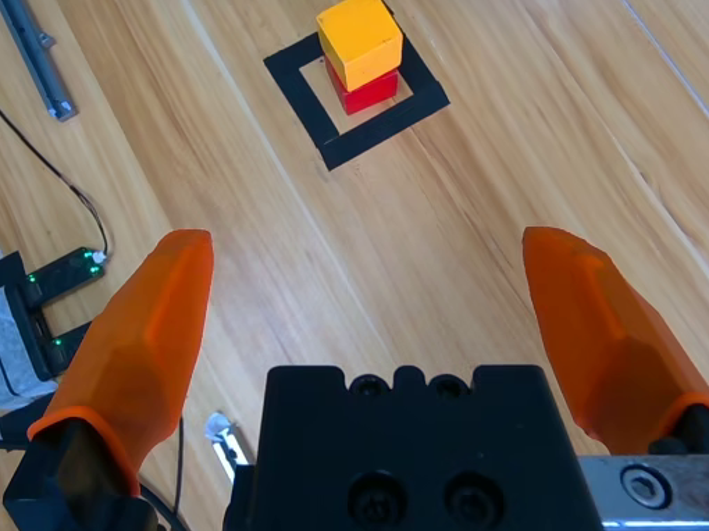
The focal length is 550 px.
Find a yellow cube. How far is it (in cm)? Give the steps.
Location: (362, 38)
Endpoints: (340, 2), (381, 75)
Apparent size = √((381 - 340)² + (75 - 2)²) = 84 px
Real size ≈ 5.2 cm
Distance = focal length · real size / apparent size = 550 · 5.2 / 84 = 34.0 cm
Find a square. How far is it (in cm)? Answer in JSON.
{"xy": [339, 149], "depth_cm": 39.9}
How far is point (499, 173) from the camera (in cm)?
39.0
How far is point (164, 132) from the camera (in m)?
0.408
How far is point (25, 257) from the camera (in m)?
0.397
